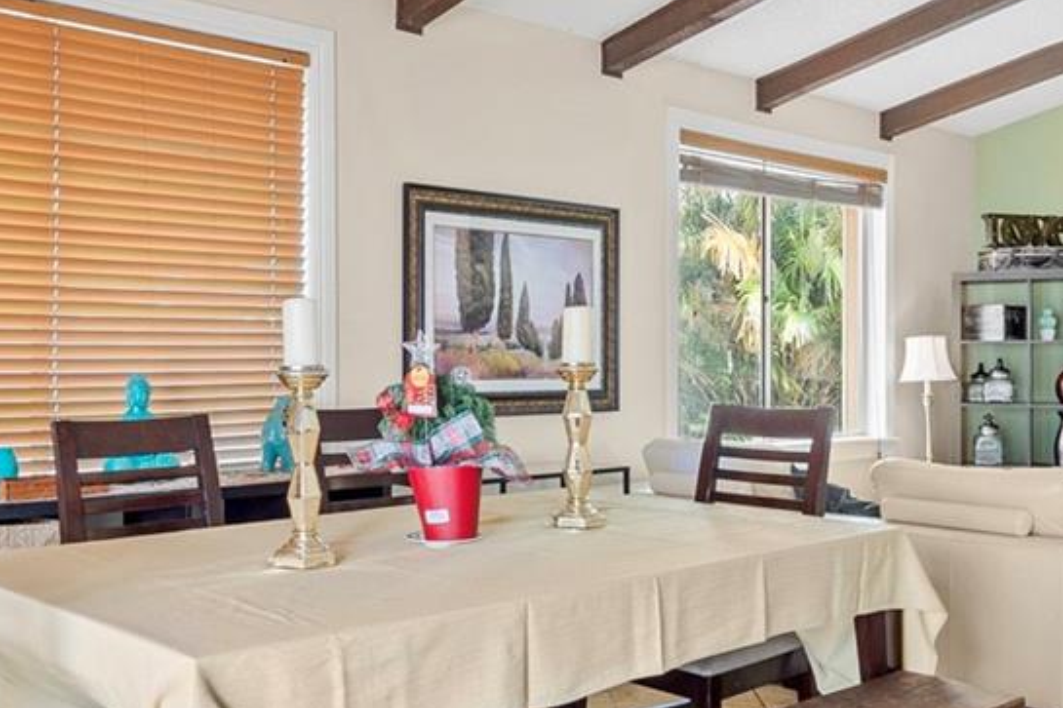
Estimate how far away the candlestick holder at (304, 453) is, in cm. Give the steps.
Opposite edges: (304, 363), (304, 571)
True span ≈ 40.5 cm
Span in pixels = 571 - 363 = 208 px
Focal length ≈ 1210 px
Distance from the camera = focal length × true span / span in pixels = 1210 × 40.5 / 208 = 235.6 cm
